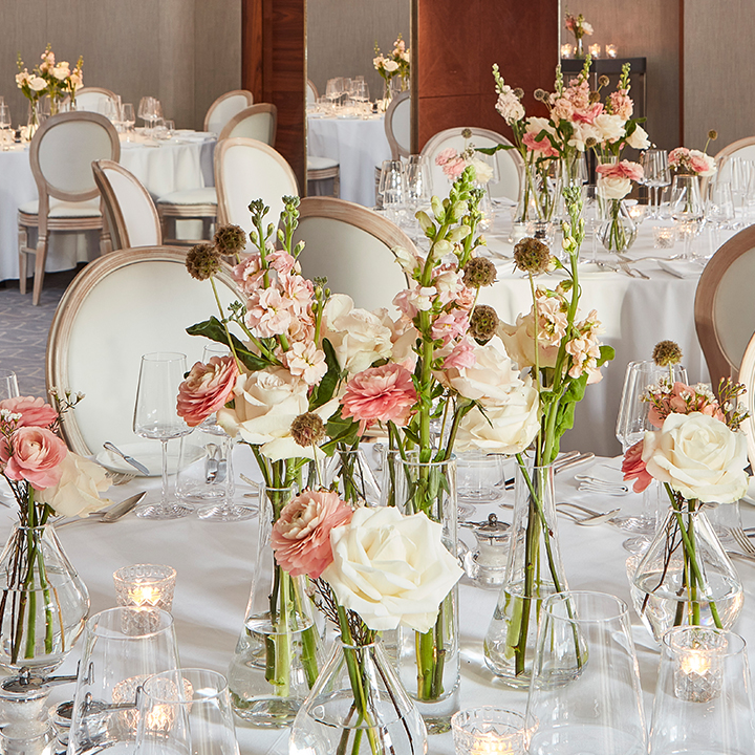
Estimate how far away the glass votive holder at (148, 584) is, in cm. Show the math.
Opposite edges: (114, 582), (175, 582)
Actual size ≈ 5.6 cm
Apparent size = 175 − 114 = 61 px
Focal length ≈ 1460 px
Depth = focal length × actual size ÷ apparent size = 1460 × 5.6 ÷ 61 = 134.0 cm
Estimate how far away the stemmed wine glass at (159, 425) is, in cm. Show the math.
Opposite edges: (162, 352), (166, 518)
Actual size ≈ 21.9 cm
Apparent size = √((166 − 162)² + (518 − 352)²) = 166 px
Depth = focal length × actual size ÷ apparent size = 1460 × 21.9 ÷ 166 = 192.6 cm
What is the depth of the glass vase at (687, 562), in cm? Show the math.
Opposite edges: (687, 500), (687, 625)
Actual size ≈ 12.5 cm
Apparent size = 625 − 500 = 125 px
Depth = focal length × actual size ÷ apparent size = 1460 × 12.5 ÷ 125 = 146.0 cm
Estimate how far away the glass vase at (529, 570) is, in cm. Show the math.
Opposite edges: (551, 466), (511, 687)
Actual size ≈ 20.5 cm
Apparent size = √((551 − 511)² + (687 − 466)²) = 225 px
Depth = focal length × actual size ÷ apparent size = 1460 × 20.5 ÷ 225 = 133.0 cm
